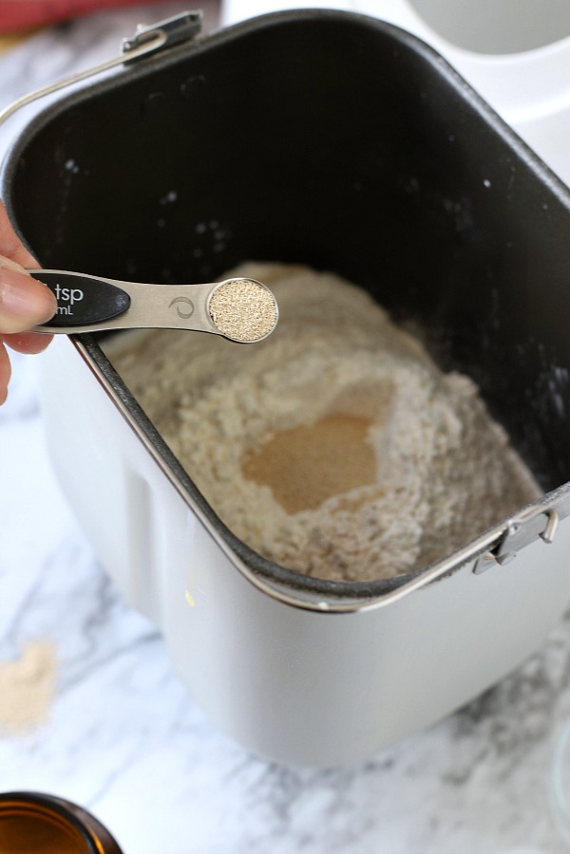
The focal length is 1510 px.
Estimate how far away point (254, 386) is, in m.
0.586
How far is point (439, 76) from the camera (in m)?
0.522
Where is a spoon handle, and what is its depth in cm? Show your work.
Position in the image: (129, 304)
Opposite edges: (28, 271), (275, 311)
Apparent size = sqrt((275 - 28)^2 + (311 - 271)^2) = 250 px
Real size: about 7.4 cm
Distance from the camera = focal length * real size / apparent size = 1510 * 7.4 / 250 = 44.7 cm
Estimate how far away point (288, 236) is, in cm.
61.6
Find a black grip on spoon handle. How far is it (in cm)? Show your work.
Position in the image: (82, 298)
Opposite edges: (29, 273), (127, 308)
Apparent size = sqrt((127 - 29)^2 + (308 - 273)^2) = 104 px
Real size: about 3.1 cm
Distance from the camera = focal length * real size / apparent size = 1510 * 3.1 / 104 = 45.0 cm
